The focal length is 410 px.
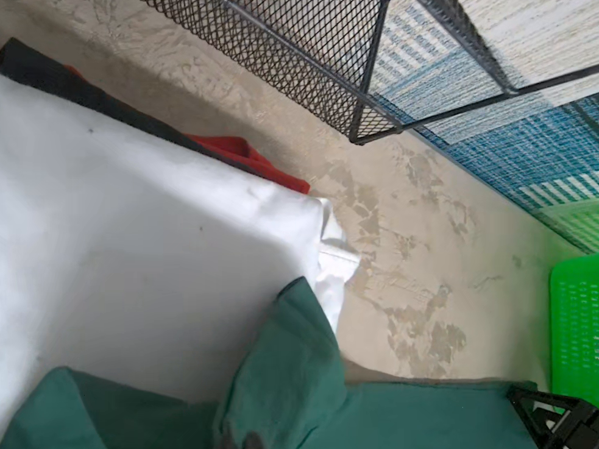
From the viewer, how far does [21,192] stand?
168mm

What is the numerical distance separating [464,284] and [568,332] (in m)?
0.18

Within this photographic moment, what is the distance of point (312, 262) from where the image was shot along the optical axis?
0.898 ft

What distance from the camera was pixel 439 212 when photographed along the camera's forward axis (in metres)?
0.49

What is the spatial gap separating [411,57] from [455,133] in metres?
0.14

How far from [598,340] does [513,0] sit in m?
0.40

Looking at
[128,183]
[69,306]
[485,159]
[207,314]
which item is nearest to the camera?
[69,306]

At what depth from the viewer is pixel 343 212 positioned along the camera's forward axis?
0.40 meters

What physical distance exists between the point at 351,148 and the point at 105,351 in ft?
0.97

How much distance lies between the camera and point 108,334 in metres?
0.19

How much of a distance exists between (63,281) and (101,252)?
0.02 metres

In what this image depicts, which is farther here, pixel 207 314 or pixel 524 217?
pixel 524 217

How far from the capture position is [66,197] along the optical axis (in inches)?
7.10

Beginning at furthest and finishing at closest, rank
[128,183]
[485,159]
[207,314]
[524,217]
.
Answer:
[524,217] > [485,159] > [207,314] > [128,183]

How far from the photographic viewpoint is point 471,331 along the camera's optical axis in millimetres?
503

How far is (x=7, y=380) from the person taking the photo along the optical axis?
0.522 feet

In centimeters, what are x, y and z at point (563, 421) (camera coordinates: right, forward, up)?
(25.8, 45.7, -18.3)

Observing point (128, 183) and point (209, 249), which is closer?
point (128, 183)

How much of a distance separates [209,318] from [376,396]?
0.22 meters

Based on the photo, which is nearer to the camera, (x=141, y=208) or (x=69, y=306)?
(x=69, y=306)

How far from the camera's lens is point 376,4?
322 mm

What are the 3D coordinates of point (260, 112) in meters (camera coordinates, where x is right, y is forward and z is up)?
(-0.037, 0.349, 0.091)

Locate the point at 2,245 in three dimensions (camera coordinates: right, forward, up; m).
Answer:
(-0.131, 0.162, -0.009)
